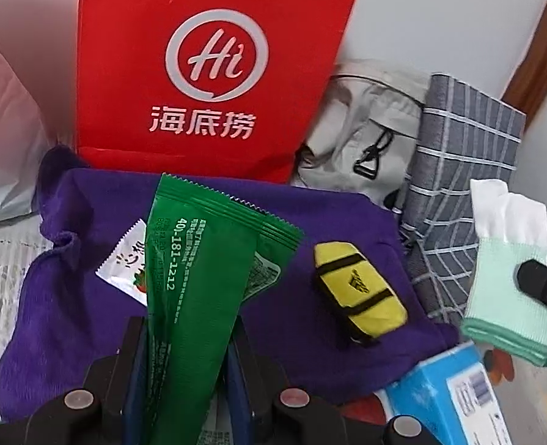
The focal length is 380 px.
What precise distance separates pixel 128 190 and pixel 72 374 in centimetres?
18.2

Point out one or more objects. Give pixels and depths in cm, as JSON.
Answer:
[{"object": "small yellow bag", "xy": [359, 296], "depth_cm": 33.9}, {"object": "red paper bag", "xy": [215, 52], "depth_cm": 28.2}, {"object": "blue box", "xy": [459, 419], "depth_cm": 24.7}, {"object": "purple towel", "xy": [68, 296], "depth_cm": 23.5}]

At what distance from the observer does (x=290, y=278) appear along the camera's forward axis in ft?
1.158

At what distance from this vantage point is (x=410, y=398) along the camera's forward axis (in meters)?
0.279

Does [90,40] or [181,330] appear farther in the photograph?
[90,40]

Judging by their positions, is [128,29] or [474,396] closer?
[128,29]

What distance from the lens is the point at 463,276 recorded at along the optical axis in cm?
45.1

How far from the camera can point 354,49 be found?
1.481ft

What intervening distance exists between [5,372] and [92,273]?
0.117 meters

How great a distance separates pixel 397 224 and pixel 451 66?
310 mm

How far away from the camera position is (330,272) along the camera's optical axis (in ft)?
1.140

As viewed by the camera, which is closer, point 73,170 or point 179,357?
point 179,357

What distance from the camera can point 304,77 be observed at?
1.074 feet

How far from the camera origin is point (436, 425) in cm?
25.0

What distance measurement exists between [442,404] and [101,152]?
369mm

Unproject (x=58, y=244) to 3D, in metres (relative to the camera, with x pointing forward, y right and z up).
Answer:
(0.246, -0.158, -0.016)

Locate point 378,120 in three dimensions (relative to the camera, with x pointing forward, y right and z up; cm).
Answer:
(40.3, 12.2, 11.3)

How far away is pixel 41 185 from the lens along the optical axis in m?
0.286
